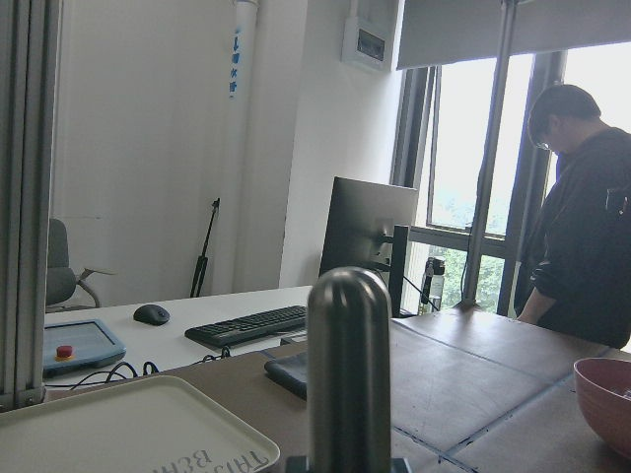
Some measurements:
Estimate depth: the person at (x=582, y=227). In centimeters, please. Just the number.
136.0
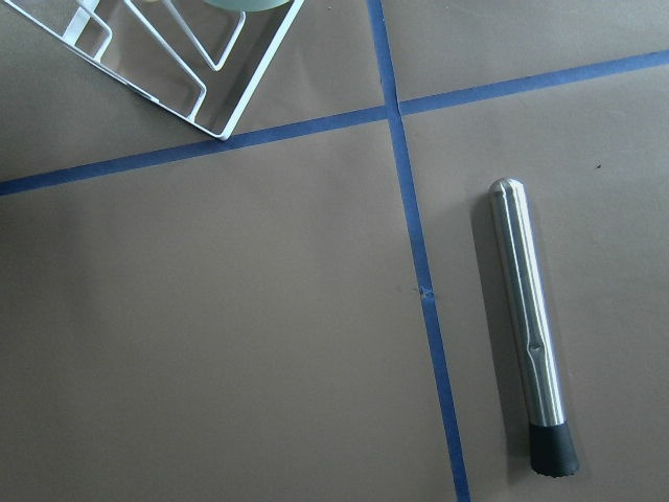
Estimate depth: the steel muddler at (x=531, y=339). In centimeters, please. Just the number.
33.2
